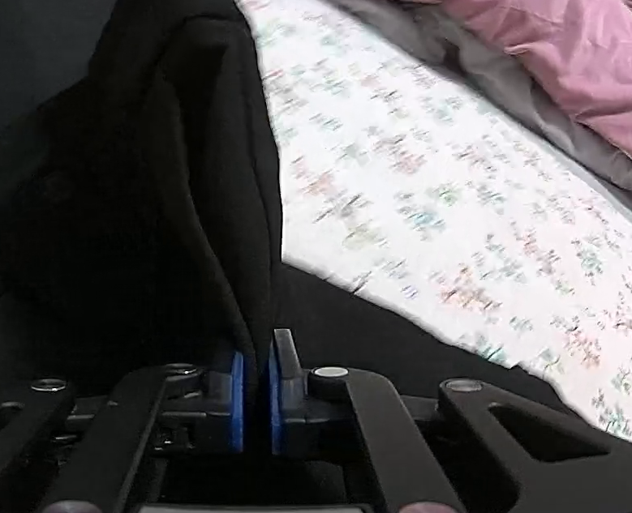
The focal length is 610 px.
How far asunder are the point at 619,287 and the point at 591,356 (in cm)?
15.2

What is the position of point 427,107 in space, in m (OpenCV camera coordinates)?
(0.110, -0.141, 0.561)

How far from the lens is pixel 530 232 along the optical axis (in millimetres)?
492

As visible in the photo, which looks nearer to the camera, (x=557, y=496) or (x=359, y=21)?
(x=557, y=496)

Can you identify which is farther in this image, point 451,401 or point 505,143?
point 505,143

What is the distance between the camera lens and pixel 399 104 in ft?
1.728

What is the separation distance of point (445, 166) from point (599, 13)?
367 mm

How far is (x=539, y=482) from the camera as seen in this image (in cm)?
6.9

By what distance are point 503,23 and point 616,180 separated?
25.6 centimetres

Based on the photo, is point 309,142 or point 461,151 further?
point 461,151

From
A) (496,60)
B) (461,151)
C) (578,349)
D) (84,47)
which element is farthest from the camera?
(496,60)

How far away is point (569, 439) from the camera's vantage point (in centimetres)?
8.1

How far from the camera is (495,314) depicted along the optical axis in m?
0.384

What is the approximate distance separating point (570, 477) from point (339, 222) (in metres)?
0.300

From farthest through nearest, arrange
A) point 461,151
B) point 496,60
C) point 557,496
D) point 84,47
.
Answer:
1. point 496,60
2. point 461,151
3. point 84,47
4. point 557,496

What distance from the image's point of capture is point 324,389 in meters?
0.105

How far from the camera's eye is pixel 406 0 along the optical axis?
627 millimetres

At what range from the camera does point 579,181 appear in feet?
2.174

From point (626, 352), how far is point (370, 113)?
29.2 cm

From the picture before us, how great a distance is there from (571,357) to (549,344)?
2.2 cm

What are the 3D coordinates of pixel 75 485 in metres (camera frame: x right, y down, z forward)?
(-0.028, 0.029, 0.065)

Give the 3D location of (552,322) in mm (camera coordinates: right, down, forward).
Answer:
(172, 50, 414)

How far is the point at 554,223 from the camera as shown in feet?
1.750
